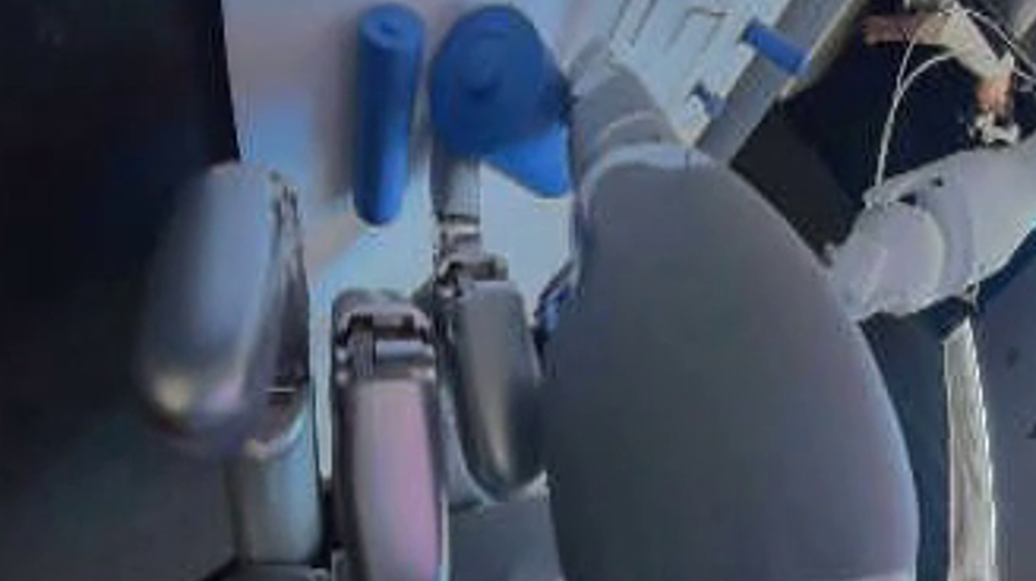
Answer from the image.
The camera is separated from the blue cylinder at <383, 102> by 8.5 centimeters.
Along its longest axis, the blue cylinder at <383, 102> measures 4.7 centimeters.
